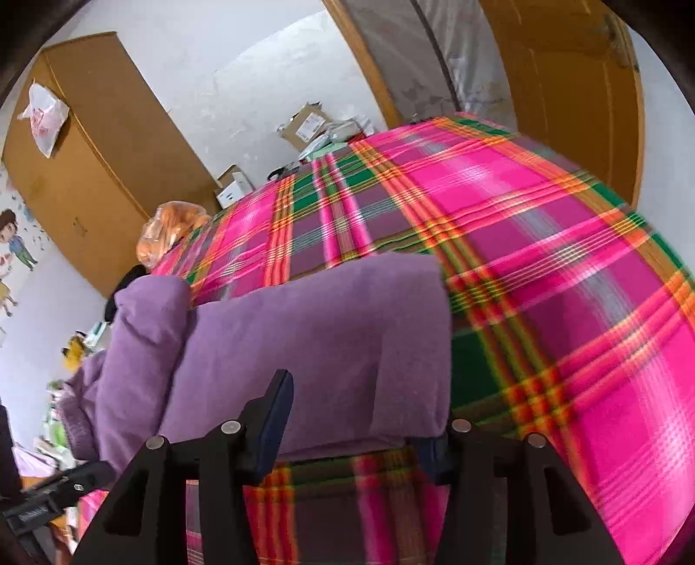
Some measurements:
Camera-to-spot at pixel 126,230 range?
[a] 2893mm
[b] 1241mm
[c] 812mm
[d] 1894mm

[c]

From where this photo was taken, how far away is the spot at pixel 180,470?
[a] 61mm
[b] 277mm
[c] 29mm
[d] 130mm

[a]

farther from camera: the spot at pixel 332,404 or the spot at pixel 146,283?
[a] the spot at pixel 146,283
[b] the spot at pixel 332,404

[a]

